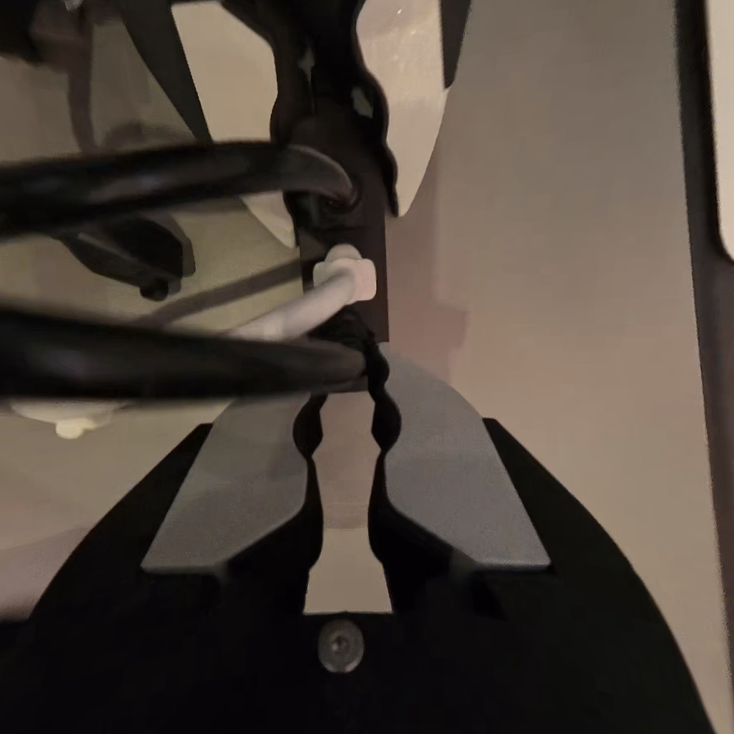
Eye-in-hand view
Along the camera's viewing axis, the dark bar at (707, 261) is 8.6 in out.
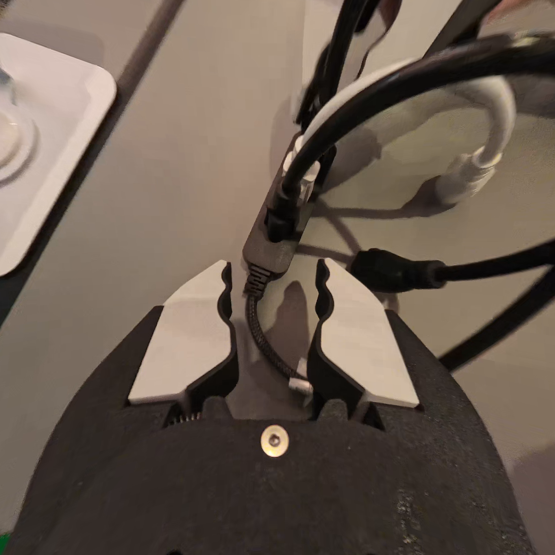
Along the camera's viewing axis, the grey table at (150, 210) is 8.4 in out.
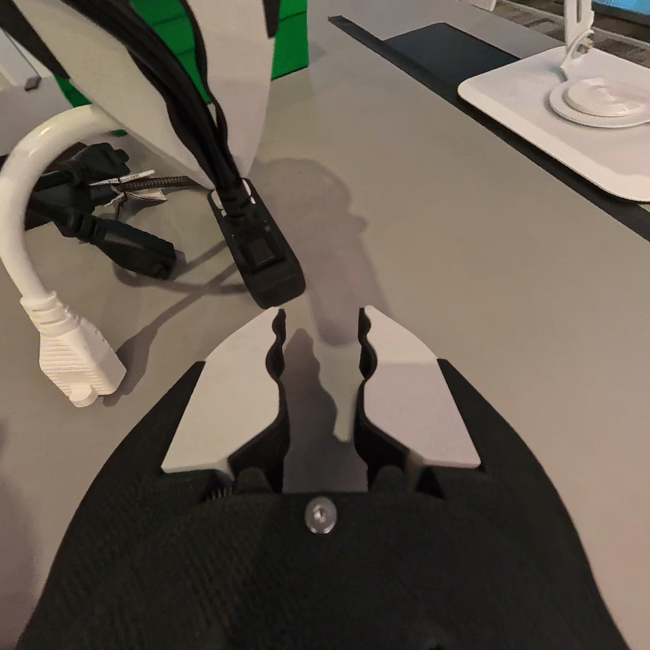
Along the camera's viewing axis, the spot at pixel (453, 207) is 8.6 in out.
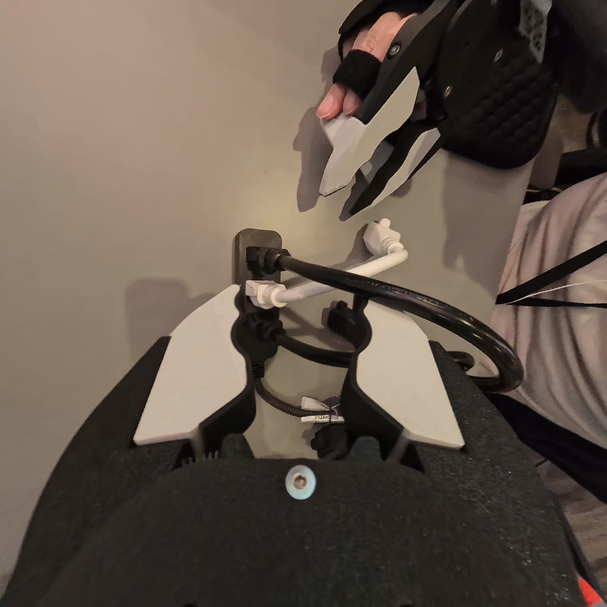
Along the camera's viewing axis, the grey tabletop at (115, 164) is 8.0 in out.
